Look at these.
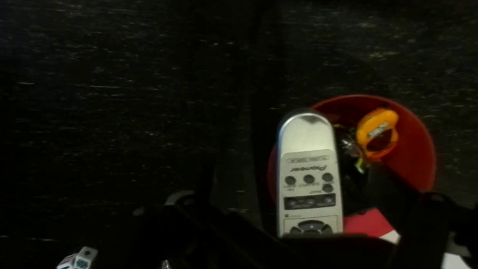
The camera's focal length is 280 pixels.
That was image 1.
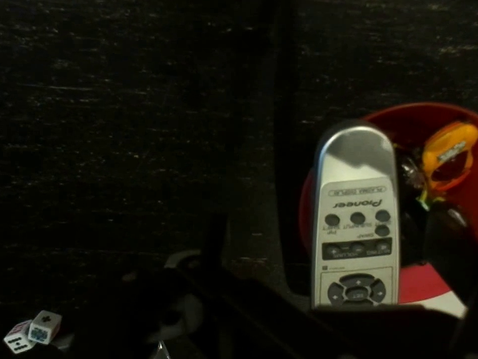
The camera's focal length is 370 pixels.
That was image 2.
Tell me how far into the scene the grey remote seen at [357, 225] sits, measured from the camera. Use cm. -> 17.5 cm.
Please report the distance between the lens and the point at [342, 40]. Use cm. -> 20.9 cm.
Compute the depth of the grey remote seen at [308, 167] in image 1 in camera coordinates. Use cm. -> 18.5 cm.
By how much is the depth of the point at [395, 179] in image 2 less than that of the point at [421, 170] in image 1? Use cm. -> 4.0 cm.
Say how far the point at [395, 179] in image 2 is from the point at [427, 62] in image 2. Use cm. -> 8.9 cm.
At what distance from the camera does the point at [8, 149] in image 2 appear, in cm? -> 25.0 cm.
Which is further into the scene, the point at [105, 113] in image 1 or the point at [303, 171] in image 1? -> The point at [105, 113] in image 1.
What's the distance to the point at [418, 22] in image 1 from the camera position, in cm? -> 21.6 cm.
